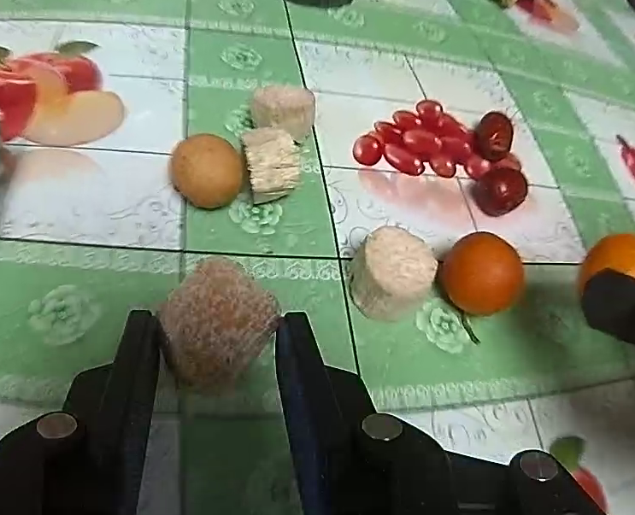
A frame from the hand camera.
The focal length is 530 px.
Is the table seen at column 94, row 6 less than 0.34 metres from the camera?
Yes
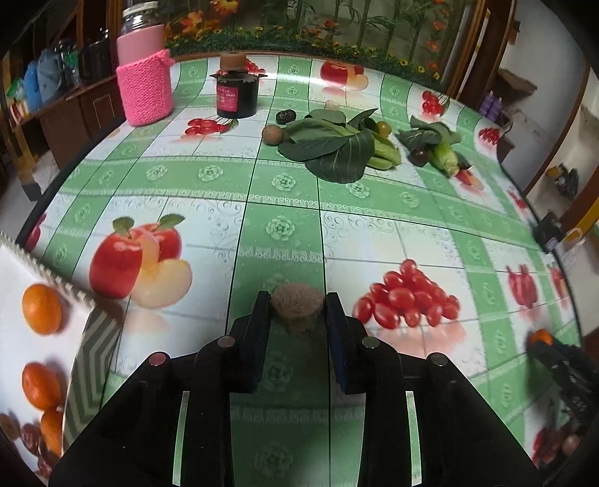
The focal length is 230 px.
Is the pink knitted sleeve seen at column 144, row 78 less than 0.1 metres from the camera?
No
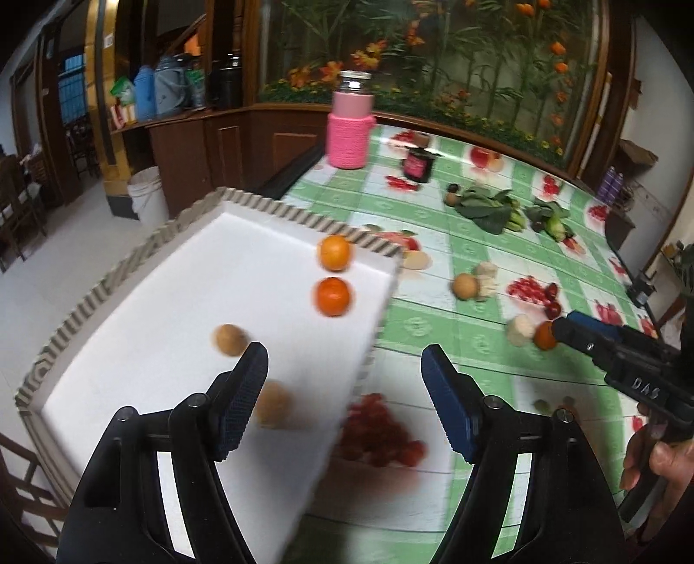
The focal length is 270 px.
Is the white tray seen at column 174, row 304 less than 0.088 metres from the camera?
No
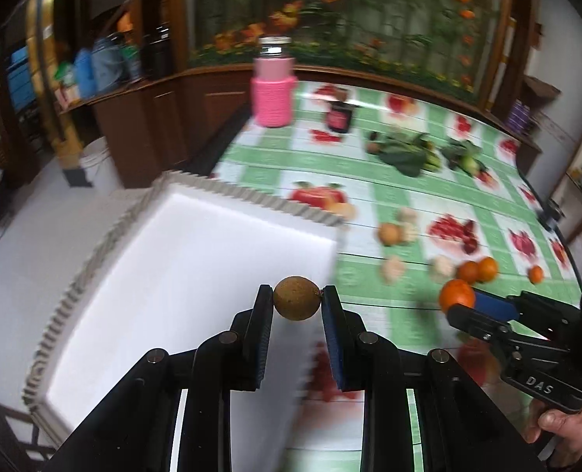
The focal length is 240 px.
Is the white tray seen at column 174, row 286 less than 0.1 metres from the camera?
No
